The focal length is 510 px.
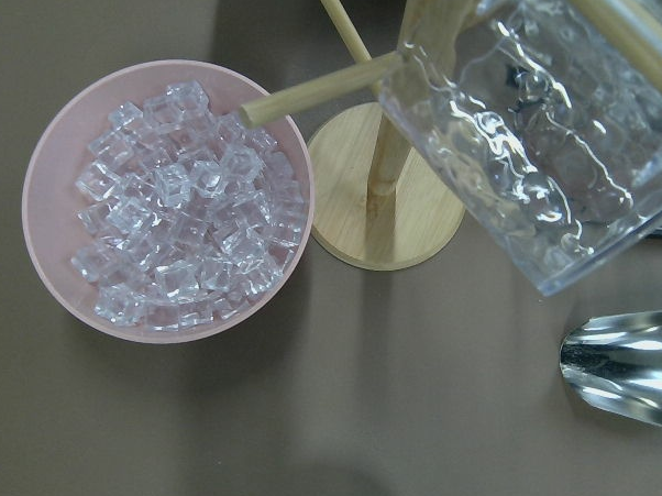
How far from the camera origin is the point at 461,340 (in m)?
0.43

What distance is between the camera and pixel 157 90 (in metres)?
0.38

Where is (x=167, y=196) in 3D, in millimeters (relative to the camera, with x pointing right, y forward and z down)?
(-125, 392, -40)

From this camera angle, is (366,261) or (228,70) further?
(366,261)

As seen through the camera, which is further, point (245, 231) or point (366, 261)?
point (366, 261)

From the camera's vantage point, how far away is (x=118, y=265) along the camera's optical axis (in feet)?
1.24

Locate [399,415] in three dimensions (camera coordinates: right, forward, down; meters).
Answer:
(0.057, 0.420, 0.138)

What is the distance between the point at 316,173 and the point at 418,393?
0.21 metres

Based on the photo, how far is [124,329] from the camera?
0.34 m

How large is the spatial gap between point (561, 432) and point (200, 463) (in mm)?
296

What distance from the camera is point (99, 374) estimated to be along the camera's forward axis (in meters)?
0.42

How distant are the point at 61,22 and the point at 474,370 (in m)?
0.48

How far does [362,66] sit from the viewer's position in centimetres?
21.3

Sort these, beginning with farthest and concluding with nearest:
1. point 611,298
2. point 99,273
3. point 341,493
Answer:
1. point 611,298
2. point 341,493
3. point 99,273

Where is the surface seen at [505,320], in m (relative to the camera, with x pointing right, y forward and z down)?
(0.149, 0.433, 0.062)

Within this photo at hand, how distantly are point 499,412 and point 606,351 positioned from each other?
9.9 centimetres

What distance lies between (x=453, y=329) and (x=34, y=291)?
356 mm

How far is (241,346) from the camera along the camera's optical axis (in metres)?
0.43

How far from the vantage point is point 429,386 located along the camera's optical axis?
424mm

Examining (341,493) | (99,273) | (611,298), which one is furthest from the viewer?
(611,298)

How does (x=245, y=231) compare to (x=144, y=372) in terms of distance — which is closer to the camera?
(x=245, y=231)

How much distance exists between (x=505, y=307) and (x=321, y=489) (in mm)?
214

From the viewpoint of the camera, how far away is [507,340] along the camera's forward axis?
16.94 inches
